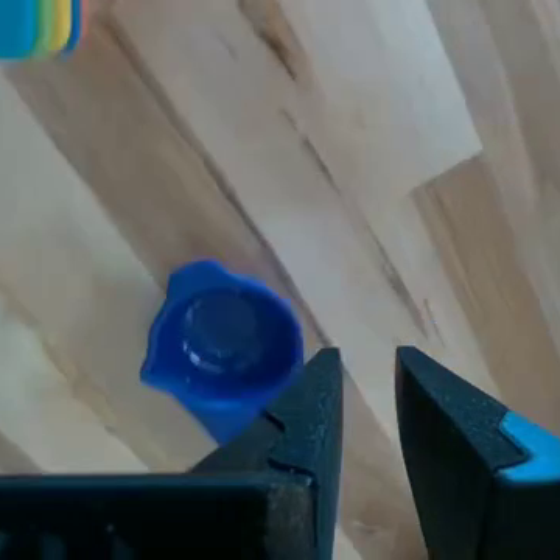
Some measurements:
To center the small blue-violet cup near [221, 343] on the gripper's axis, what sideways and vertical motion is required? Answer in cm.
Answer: Left by 5.0 cm; down by 3.2 cm
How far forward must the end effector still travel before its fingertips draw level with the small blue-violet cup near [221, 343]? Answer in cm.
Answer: 7.4 cm
